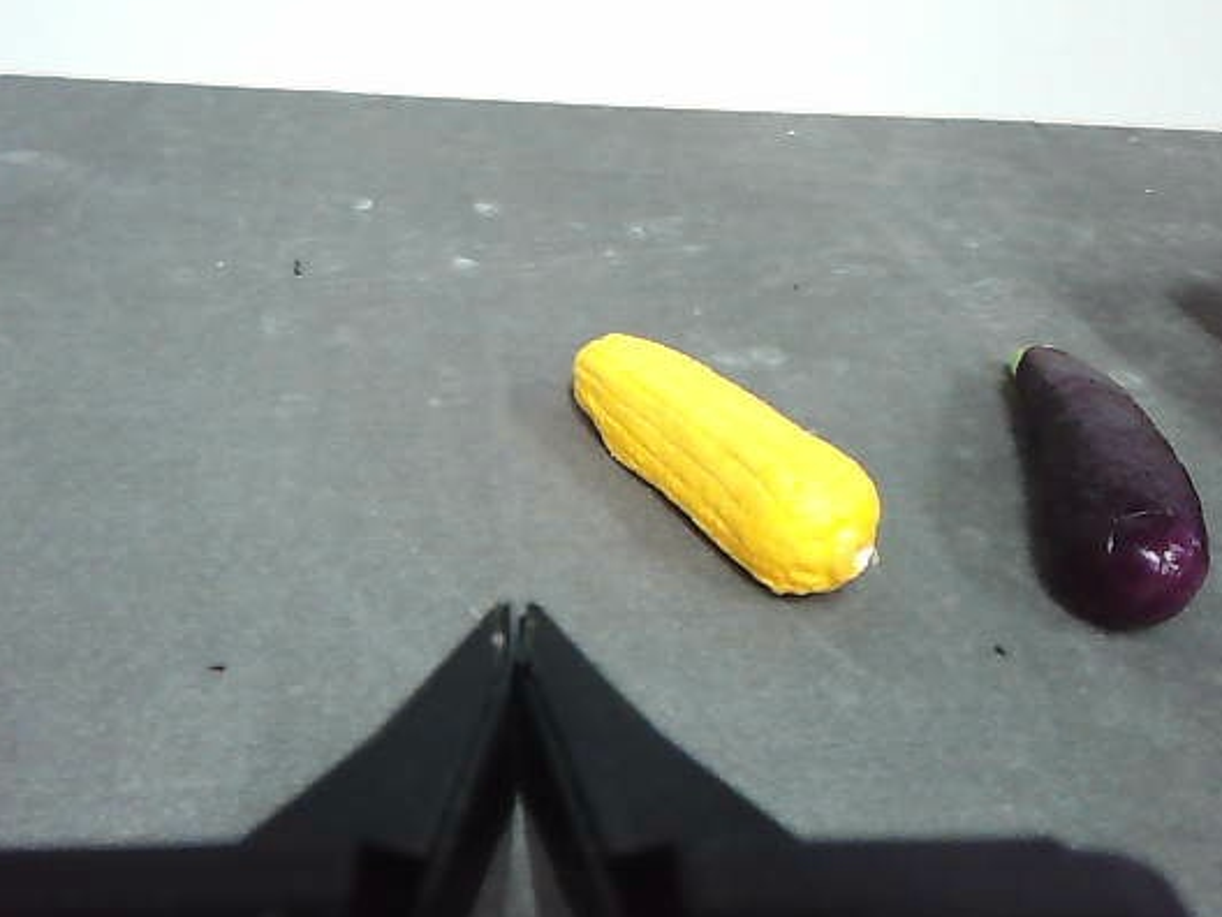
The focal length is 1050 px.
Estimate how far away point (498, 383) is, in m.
0.403
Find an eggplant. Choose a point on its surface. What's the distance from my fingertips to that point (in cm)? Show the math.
Where the fingertips would meet: at (514, 639), depth: about 13.3 cm
Eggplant: at (1112, 485), depth: about 31.8 cm
Ahead = object depth - fingertip depth = 31.8 - 13.3 = 18.5 cm
Right of the fingertips: about 17.9 cm
Down from the fingertips: about -1.0 cm
Total distance = sqrt(ahead^2 + right^2 + down^2) = sqrt(18.5^2 + 17.9^2 + (-1.0)^2) = 25.8 cm
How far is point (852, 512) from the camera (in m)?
0.297
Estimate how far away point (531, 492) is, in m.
0.347
